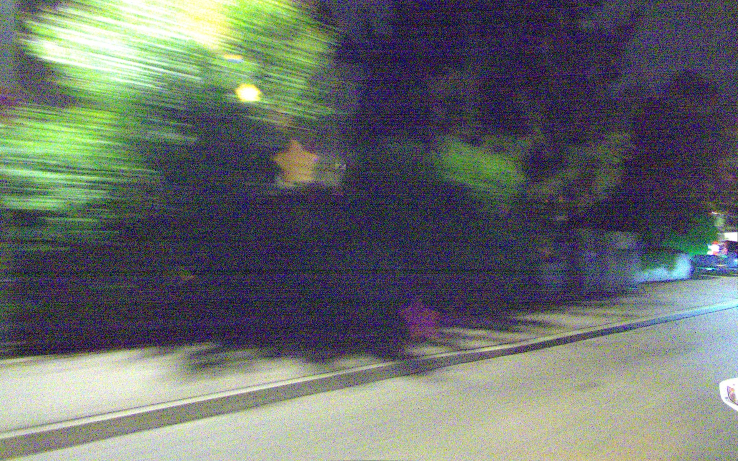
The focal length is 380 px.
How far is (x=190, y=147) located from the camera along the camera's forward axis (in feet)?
15.9

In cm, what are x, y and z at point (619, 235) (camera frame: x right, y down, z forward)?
(695, 6, 1061)

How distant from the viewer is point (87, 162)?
455 cm

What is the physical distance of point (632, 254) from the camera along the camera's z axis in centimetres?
1087

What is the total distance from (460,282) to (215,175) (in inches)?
191

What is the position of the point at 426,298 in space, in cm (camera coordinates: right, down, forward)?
(102, 117, 705)

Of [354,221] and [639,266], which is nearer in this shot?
[354,221]

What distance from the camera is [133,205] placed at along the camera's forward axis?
469 cm

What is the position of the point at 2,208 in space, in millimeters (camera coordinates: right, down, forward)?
(-4001, -255, 4097)

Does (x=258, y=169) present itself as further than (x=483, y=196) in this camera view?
No

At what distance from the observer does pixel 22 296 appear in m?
4.17

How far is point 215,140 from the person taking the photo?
491cm

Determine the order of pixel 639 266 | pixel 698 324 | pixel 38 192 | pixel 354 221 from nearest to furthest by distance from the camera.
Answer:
pixel 38 192, pixel 354 221, pixel 698 324, pixel 639 266

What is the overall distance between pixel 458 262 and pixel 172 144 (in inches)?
206

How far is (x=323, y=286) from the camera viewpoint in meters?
6.02

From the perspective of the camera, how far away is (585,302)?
8.05 meters

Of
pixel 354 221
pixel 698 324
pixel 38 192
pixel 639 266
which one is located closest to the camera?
pixel 38 192

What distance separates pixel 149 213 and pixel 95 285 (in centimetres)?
108

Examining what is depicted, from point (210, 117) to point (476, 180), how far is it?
16.4 ft

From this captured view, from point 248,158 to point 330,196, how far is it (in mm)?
1474

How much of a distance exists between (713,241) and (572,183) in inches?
412

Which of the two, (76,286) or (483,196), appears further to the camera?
(483,196)

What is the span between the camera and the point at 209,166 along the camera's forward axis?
4.84 m
